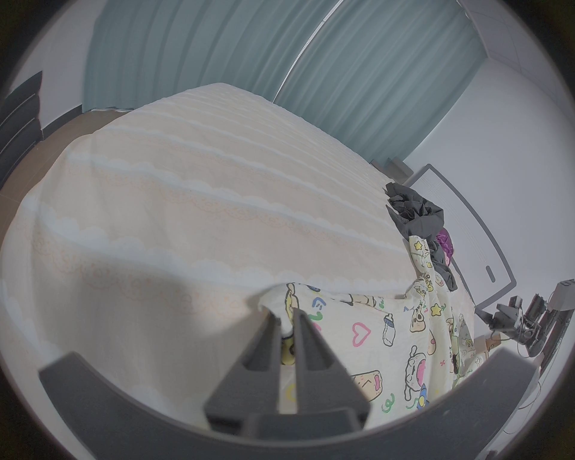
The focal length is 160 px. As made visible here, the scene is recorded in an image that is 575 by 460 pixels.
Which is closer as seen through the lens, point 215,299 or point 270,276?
point 215,299

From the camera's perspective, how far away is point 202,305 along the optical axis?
74 millimetres

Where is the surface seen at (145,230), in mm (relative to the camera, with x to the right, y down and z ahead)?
(-91, 1, 80)

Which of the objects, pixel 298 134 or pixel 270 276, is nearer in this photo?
pixel 270 276

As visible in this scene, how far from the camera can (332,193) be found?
0.866ft

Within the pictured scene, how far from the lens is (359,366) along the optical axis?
0.284ft

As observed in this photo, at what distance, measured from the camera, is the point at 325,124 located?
1115 millimetres

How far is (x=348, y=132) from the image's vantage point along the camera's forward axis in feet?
3.96

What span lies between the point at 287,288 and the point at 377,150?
73.38 inches

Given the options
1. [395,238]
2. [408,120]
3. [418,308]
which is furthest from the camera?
[408,120]

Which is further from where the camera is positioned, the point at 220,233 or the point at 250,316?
the point at 220,233

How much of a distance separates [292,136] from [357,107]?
1148 millimetres

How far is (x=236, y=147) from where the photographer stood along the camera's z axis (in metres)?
0.20

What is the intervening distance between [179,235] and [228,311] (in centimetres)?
5.8

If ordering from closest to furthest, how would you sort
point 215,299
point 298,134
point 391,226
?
point 215,299, point 391,226, point 298,134

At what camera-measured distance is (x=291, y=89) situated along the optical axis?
0.87 m

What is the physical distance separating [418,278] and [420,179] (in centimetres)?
177.2

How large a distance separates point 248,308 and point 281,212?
0.10 m

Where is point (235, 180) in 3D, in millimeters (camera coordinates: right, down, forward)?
(-54, -52, 156)

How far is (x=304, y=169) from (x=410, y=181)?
6.150ft

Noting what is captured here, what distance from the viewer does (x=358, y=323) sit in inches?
4.41

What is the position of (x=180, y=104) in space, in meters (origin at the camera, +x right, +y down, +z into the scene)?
(-0.222, -0.262, 0.226)

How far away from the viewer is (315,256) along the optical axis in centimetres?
14.5
